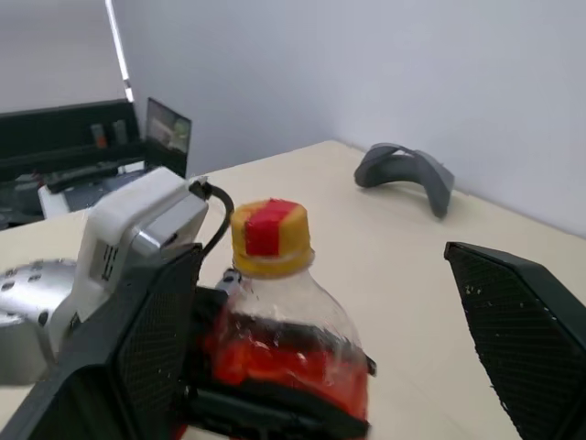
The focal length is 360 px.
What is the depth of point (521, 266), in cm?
7.6
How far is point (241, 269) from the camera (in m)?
0.126
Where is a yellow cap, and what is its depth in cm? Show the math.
Location: (271, 245)
Opposite edges: (233, 240), (309, 235)
Apparent size = √((309 − 233)² + (240 − 235)²) = 76 px
Real size ≈ 2.6 cm
Depth = focal length × real size ÷ apparent size = 360 × 2.6 ÷ 76 = 12.3 cm
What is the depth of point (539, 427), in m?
0.068
